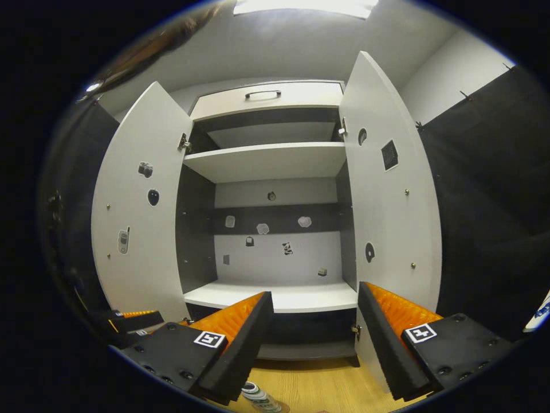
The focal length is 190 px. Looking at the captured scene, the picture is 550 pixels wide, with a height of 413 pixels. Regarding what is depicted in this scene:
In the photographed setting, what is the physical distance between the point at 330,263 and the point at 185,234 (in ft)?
2.014

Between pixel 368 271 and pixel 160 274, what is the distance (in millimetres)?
510

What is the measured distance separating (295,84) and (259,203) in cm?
58.8

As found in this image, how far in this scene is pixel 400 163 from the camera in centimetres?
20.8

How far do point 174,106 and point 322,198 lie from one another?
726 mm

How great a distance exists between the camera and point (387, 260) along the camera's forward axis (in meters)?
0.254

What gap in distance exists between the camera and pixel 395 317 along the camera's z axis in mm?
71

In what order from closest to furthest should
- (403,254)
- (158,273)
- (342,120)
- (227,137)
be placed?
(403,254) < (158,273) < (342,120) < (227,137)

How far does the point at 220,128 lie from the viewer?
2.021 feet

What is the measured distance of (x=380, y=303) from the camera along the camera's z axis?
93mm

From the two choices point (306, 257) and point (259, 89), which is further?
point (306, 257)

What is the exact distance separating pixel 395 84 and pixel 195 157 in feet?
8.619

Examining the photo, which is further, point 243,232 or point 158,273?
point 243,232

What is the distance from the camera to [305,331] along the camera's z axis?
2.091 feet

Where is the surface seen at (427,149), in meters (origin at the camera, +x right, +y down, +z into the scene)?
(1.148, -0.528, 0.987)

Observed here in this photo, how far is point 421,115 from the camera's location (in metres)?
1.324

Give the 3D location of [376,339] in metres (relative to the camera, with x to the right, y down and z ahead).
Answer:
(0.053, 0.089, 0.067)

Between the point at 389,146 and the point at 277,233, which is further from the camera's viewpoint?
the point at 277,233

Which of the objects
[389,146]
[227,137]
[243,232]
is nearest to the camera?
[389,146]

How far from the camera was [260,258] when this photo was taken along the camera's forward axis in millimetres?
793

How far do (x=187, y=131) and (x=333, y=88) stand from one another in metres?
0.530

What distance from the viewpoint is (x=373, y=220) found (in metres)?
0.319

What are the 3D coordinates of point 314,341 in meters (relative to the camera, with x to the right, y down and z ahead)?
(0.129, 0.645, 0.562)
